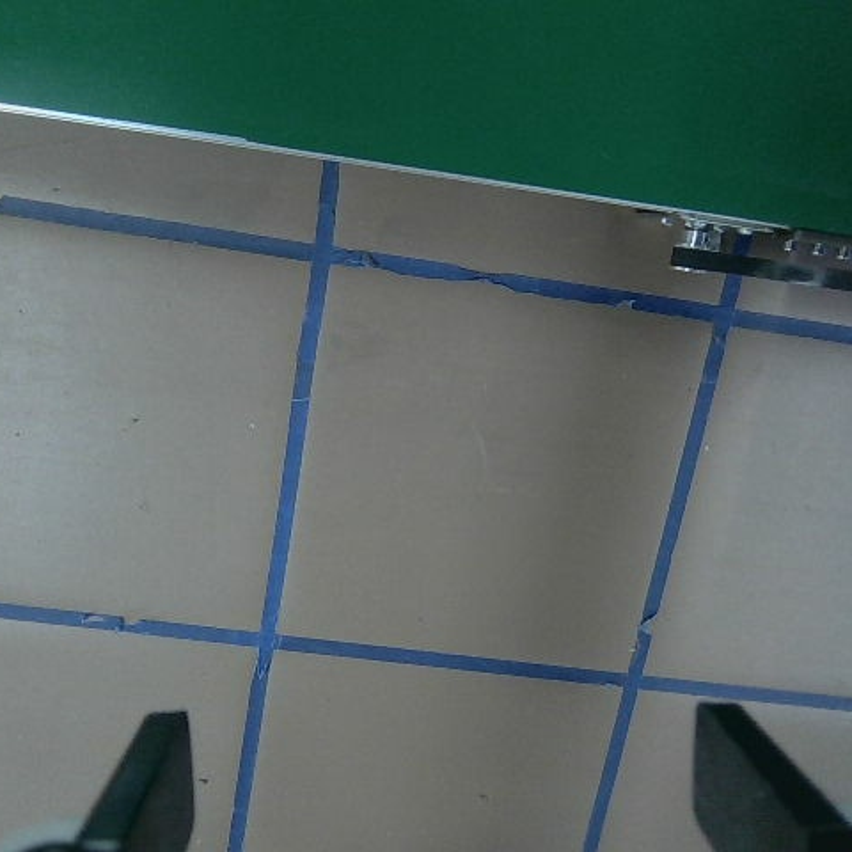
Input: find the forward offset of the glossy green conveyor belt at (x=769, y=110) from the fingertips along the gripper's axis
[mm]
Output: ~243 millimeters
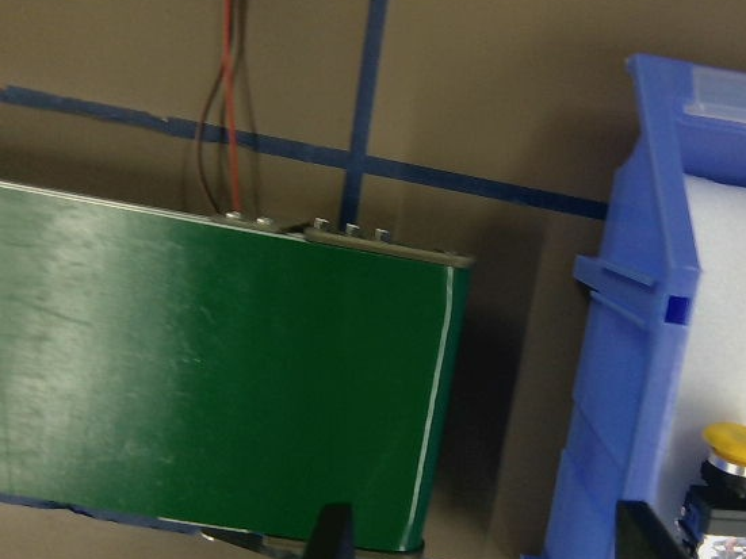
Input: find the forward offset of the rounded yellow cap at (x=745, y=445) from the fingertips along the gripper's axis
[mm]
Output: ~170 millimeters
